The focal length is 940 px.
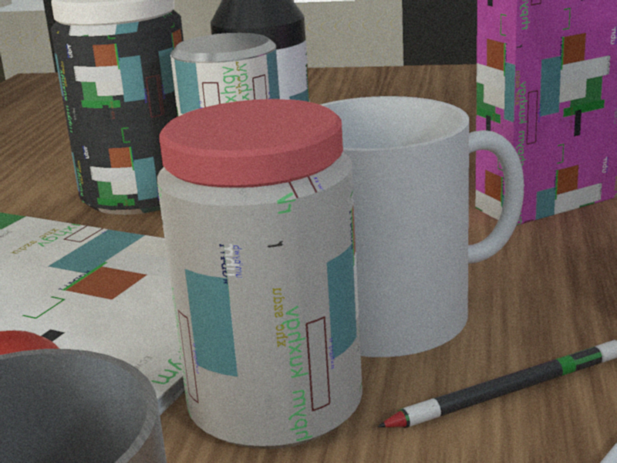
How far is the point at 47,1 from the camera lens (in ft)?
6.83

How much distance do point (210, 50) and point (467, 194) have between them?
19.6 cm

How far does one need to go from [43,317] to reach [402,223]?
20.5cm

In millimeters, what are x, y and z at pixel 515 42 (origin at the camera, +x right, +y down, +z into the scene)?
(122, -112, 554)

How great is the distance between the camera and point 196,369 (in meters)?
0.40

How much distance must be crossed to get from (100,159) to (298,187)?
1.047 ft

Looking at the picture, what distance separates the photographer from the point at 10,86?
1.04 metres

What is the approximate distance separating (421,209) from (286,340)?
0.337 ft

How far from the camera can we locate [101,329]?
49.1 centimetres

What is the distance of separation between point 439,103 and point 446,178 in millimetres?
63

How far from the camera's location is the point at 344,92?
0.93m

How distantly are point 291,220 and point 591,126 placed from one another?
316mm

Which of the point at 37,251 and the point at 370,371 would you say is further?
the point at 37,251

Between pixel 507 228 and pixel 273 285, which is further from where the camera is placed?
pixel 507 228

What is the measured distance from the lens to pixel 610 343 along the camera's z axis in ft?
1.47

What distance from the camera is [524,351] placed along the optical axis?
18.21 inches

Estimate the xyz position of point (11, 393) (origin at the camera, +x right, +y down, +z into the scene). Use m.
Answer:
(-0.095, 0.052, 0.301)

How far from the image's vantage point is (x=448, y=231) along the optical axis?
0.45 m

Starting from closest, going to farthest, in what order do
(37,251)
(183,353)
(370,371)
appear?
(183,353) < (370,371) < (37,251)

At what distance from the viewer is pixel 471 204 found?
2.106 ft

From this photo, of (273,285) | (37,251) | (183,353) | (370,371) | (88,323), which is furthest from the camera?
(37,251)

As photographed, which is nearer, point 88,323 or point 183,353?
point 183,353

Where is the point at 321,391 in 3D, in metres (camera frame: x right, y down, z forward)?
(0.005, 0.067, 0.392)
